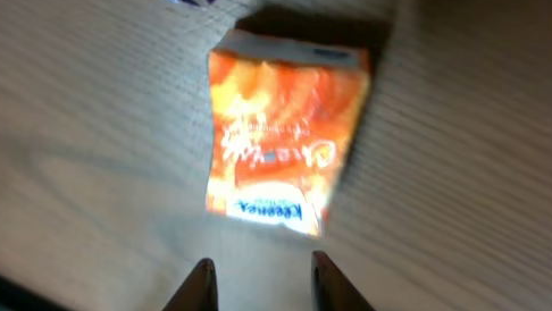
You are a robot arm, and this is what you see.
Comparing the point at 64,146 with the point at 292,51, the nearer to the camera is the point at 292,51.
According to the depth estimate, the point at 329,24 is 13.0 centimeters from the camera.
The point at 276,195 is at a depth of 14.2 centimeters.
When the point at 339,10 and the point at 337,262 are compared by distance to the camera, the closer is the point at 339,10.
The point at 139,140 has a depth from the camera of 17.9 centimeters.
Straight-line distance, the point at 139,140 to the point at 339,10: 11.2 centimeters.
